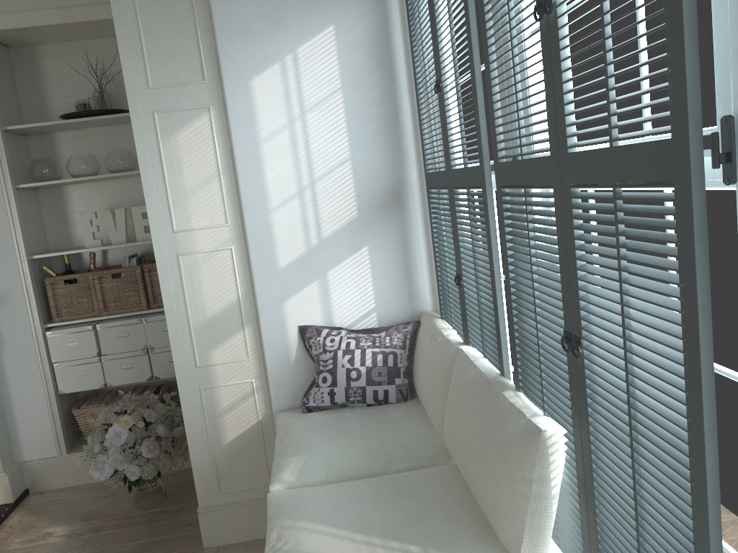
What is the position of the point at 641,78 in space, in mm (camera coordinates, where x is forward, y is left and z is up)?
(936, -399, 291)

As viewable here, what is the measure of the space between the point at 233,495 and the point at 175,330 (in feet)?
2.67

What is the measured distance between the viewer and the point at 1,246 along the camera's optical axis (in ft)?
11.9

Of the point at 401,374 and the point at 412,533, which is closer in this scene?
the point at 412,533

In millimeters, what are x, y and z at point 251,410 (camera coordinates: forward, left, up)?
(2904, 532, -607)

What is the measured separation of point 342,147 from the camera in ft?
9.04

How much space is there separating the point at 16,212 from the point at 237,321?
1.68m

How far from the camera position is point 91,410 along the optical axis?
3.78 m

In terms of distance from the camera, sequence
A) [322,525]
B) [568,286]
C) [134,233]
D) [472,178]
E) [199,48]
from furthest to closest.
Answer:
[134,233], [199,48], [472,178], [322,525], [568,286]

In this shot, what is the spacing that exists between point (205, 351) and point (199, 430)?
0.36m

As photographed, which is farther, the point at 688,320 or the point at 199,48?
the point at 199,48

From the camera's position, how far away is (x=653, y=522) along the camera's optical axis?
1097 mm

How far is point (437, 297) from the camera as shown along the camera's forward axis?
2851mm

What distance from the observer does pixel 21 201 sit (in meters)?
3.73

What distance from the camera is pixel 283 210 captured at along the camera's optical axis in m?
2.76

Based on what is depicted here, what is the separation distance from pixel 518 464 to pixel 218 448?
178 centimetres

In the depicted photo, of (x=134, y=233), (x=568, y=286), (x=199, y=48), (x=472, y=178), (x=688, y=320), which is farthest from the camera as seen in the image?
(x=134, y=233)

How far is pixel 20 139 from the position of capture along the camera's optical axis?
3826 millimetres

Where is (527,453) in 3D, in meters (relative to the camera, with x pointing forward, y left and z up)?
(1.48, -0.37, -0.41)

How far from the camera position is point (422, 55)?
2379 millimetres

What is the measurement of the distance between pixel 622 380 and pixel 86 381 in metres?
3.38

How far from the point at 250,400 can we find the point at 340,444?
737 millimetres

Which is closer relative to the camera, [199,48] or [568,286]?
[568,286]
